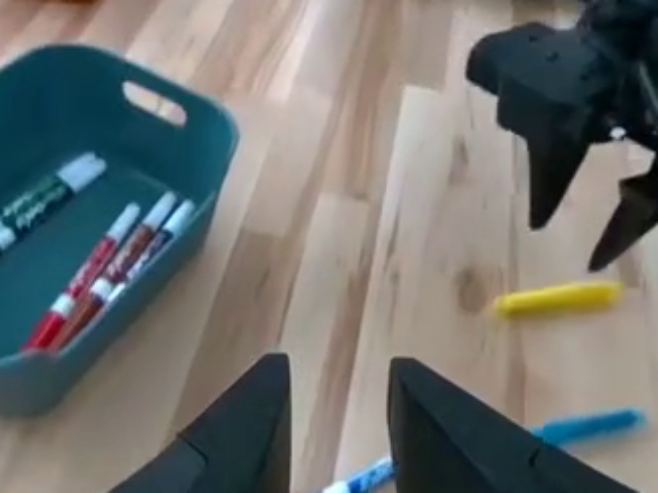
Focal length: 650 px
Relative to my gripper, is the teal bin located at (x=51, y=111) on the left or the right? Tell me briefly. I'd say left.
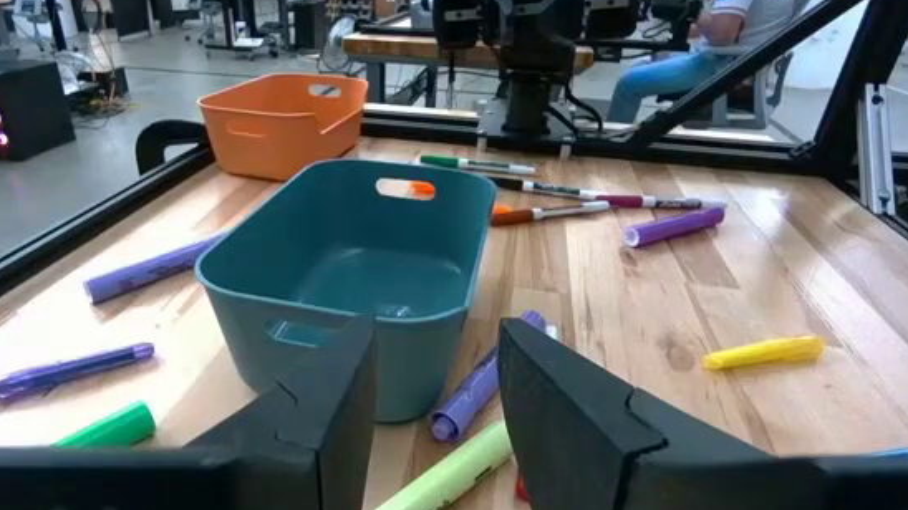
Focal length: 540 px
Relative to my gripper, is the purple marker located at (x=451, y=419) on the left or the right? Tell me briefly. I'd say right.
